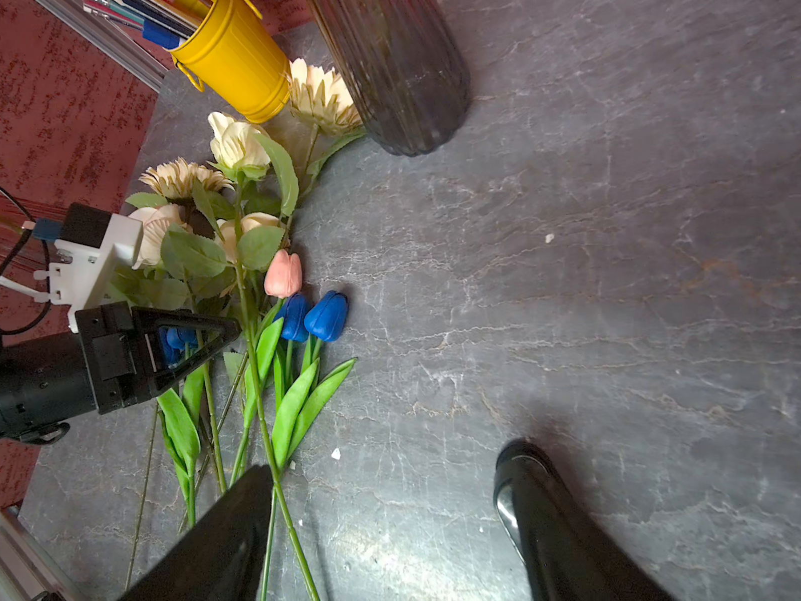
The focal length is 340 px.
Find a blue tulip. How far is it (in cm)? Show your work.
Pixel: (325, 320)
Edge pixels: (316, 336), (341, 293)
Size in pixels = sqrt((341 - 316)^2 + (336 - 293)^2) = 50 px
Physical size ≈ 4.2 cm
Depth = focal length * physical size / size in pixels = 340 * 4.2 / 50 = 28.6 cm
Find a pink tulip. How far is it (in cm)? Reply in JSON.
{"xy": [282, 282], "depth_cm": 33.0}
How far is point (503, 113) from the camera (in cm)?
29.8
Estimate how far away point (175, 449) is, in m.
0.345
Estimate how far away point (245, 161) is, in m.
0.355
